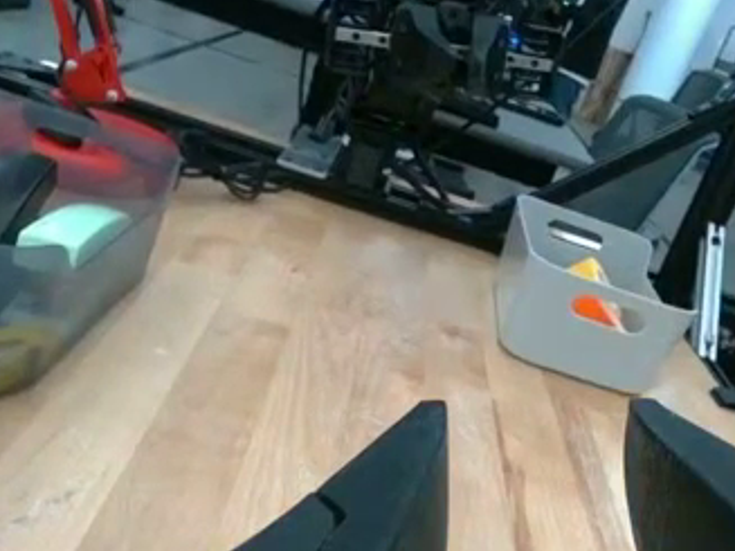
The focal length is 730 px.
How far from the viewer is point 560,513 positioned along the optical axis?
0.387 m

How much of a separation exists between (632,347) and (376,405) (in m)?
0.213

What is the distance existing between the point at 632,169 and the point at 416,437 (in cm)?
70.5

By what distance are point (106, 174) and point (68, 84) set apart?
172 millimetres

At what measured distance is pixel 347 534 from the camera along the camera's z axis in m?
0.066

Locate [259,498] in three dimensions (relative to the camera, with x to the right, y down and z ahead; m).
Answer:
(-0.048, 0.103, 0.341)

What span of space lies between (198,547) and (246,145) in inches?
21.11

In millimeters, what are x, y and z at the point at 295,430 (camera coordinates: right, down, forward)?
(-37, 83, 394)

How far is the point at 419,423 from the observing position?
9.5 cm

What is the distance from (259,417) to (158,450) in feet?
0.196

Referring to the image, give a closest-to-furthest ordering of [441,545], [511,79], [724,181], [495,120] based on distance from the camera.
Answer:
[441,545] < [511,79] < [724,181] < [495,120]

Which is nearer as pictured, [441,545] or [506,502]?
[441,545]

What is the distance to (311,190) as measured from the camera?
2.461 ft

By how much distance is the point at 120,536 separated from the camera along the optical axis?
0.988ft

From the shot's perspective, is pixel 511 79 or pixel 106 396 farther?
pixel 511 79

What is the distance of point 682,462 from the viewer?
3.07 inches

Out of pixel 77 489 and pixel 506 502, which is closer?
pixel 77 489

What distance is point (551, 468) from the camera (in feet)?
1.391

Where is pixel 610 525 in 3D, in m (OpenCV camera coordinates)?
(0.136, 0.140, 0.388)

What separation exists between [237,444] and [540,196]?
18.45 inches

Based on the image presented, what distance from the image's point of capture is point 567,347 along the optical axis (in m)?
0.530

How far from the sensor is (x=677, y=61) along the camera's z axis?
420.8 centimetres

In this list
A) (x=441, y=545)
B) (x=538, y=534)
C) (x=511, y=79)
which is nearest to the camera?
(x=441, y=545)
